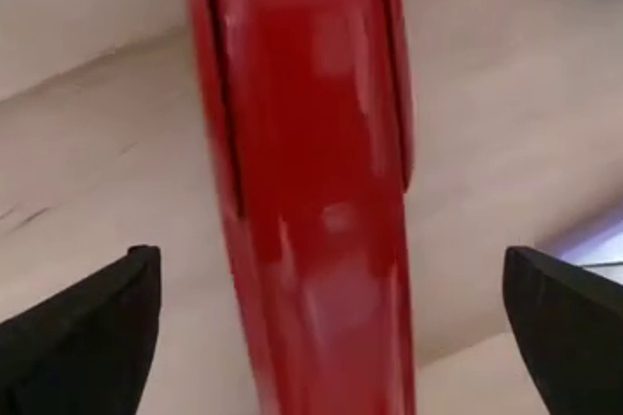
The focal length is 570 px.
how much up/down does the arm need to go, in the tool frame, to face the red stapler at pixel [309, 190] straight on
Give it in mm.
up by 18
Need depth of the red stapler at pixel [309, 190] from the camera. Give it in mm. Just the number.
104
